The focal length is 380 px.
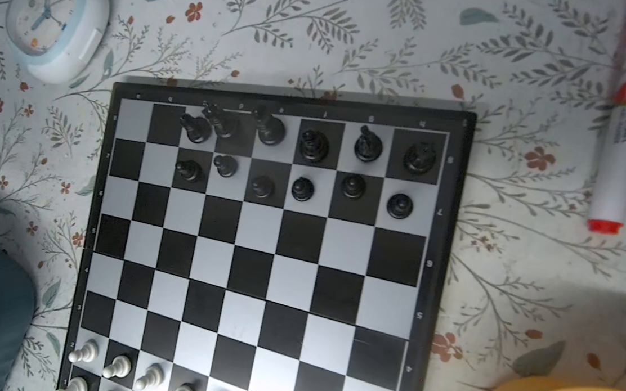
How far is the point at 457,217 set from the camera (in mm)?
283

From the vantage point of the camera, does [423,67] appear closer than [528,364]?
No

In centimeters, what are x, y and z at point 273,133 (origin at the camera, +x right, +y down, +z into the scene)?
(-3.0, -4.0, 27.1)

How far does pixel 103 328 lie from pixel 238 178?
0.166m

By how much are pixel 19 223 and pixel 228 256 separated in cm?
23.4

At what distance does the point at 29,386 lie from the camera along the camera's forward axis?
30.1 cm

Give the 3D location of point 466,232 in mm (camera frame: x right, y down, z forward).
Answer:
(97, 24, 281)

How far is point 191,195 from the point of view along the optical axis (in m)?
0.290

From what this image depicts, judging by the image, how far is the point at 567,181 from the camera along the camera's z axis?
0.918 feet

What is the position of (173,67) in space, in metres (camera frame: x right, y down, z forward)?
(-0.125, -0.106, 0.325)

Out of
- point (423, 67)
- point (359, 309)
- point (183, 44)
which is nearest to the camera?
point (359, 309)

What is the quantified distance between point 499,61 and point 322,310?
19.4 cm

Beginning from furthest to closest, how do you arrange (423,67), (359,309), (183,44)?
(183,44)
(423,67)
(359,309)

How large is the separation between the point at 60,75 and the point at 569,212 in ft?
1.325

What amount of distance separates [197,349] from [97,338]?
95mm

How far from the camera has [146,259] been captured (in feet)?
0.944

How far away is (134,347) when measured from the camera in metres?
0.278

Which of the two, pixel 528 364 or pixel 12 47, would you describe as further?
pixel 12 47

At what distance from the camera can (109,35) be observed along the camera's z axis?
0.338 m

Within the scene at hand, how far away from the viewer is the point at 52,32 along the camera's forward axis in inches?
12.37

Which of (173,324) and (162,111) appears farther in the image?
(162,111)

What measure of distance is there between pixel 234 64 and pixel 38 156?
0.216 m

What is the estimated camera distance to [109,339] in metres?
0.282
